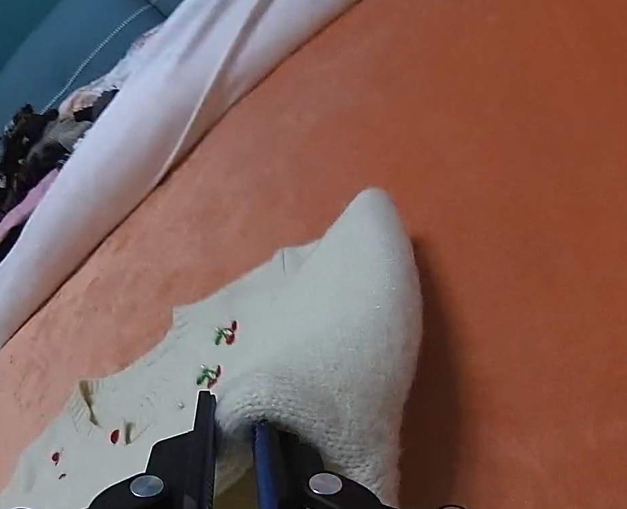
How far from the cherry embroidery near (x=226, y=334) is the surface at (x=426, y=255)? A rough figure will do.
Answer:
5 in
Estimate how far the surface at (x=16, y=447) lies from the surface at (x=34, y=81) in the physical scene. A rough figure will do.
Answer:
57 in
Nearer to camera: the surface at (x=263, y=152), or the cherry embroidery near (x=226, y=334)?
Answer:
the cherry embroidery near (x=226, y=334)
Relative to the camera, is the surface at (x=264, y=179) nearer than the surface at (x=123, y=22)? Write 1 for yes and 0 for no.
Answer:
1
So how far away from us is the surface at (x=16, y=447) in this picture? A rough figure will do.
Answer:
16 in
For this image, is the camera closer to the surface at (x=426, y=255) or not, when compared with the surface at (x=34, y=81)? Write 1 for yes and 0 for no.
Answer:
1
What's the depth to the surface at (x=43, y=96)? A rough figure will do.
Answer:
52 in
